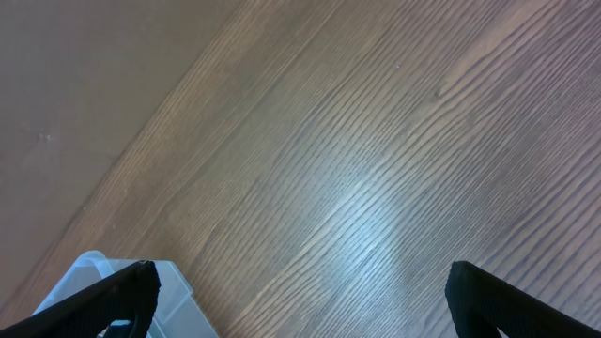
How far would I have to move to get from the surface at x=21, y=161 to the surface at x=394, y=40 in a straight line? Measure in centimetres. around 59.1 centimetres
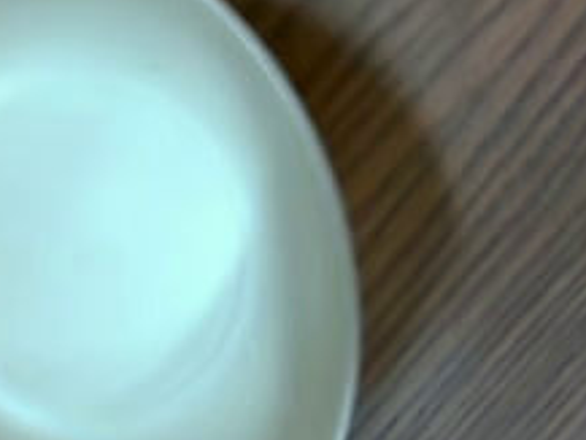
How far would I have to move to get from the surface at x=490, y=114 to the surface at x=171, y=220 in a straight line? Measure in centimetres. around 8.2 centimetres
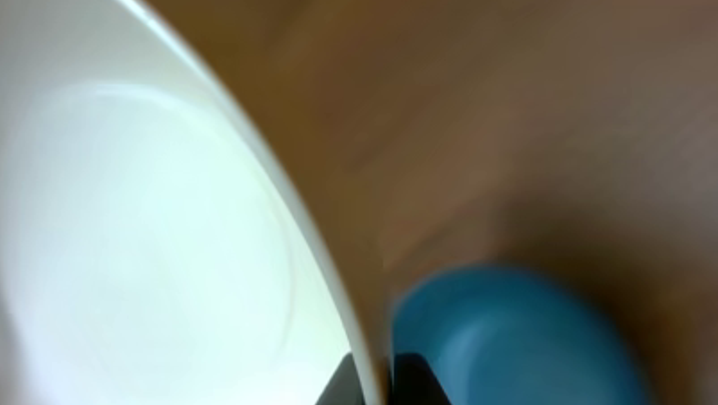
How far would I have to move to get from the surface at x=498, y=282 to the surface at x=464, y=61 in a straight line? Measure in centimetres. around 16.0 centimetres
